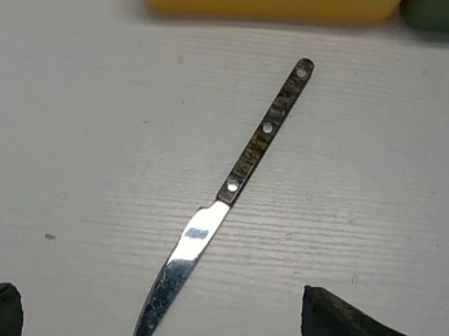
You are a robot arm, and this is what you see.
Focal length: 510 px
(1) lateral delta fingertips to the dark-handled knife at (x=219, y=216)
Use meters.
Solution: Right: 0.032m.
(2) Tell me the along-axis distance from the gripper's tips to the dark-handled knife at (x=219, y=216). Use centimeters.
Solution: 14.0cm.
